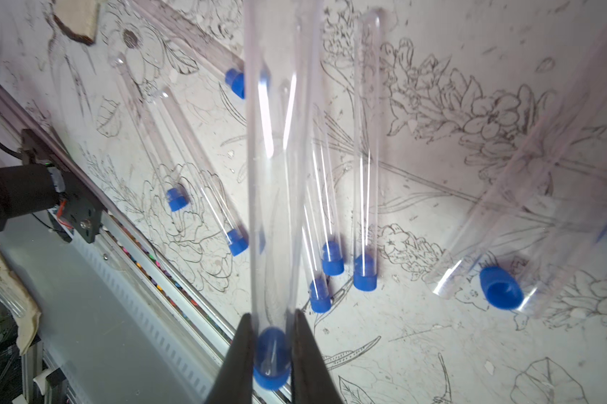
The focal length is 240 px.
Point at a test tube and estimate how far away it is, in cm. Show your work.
Position in the image: (195, 42)
Opposite edges: (179, 46), (196, 25)
Span in the image = sqrt((196 - 179)**2 + (46 - 25)**2) = 27 px
Actual span ~ 2.3 cm
Depth = focal length * actual span / span in the image = 240 * 2.3 / 27 = 20.4 cm
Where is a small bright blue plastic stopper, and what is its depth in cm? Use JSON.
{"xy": [332, 261], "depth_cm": 17.8}
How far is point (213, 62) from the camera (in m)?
0.201
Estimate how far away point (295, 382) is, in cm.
6.5
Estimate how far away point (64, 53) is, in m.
0.300
